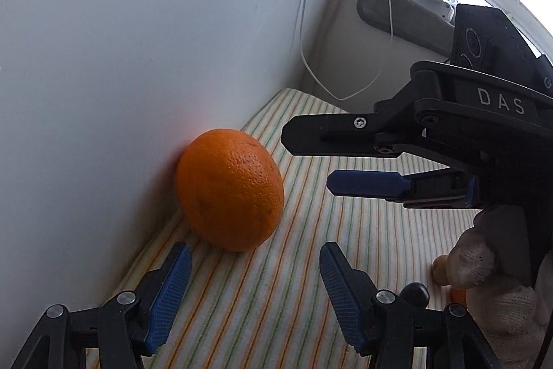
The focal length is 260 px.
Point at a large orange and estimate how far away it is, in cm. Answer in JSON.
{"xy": [230, 189], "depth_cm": 12.6}
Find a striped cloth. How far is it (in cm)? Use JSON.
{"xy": [261, 321], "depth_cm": 13.0}
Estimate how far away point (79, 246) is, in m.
0.088
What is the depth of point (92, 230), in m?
0.095
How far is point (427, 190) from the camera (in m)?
0.140
